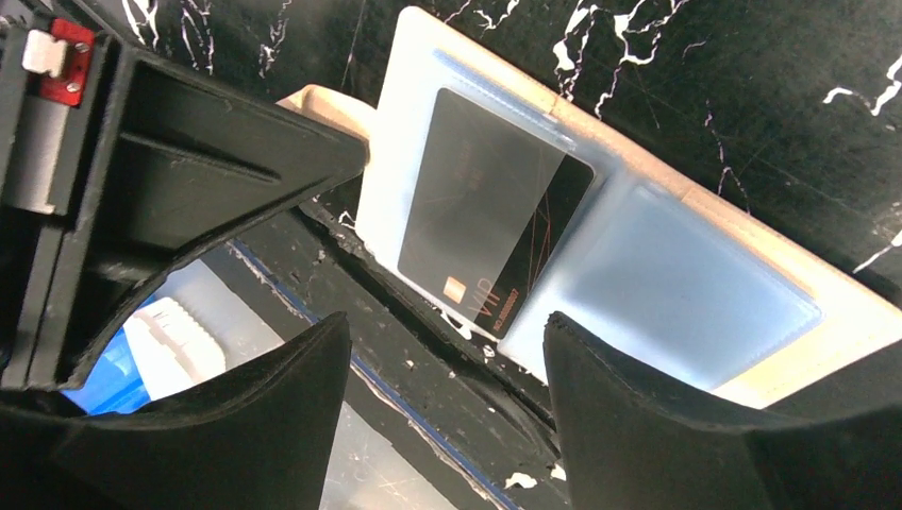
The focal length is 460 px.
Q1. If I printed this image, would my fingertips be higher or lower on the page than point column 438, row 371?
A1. higher

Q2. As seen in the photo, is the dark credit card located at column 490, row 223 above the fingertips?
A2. yes

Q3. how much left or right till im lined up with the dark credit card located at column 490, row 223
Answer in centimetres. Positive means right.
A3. +1.6

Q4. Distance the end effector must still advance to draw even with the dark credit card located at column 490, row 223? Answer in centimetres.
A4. 2.9

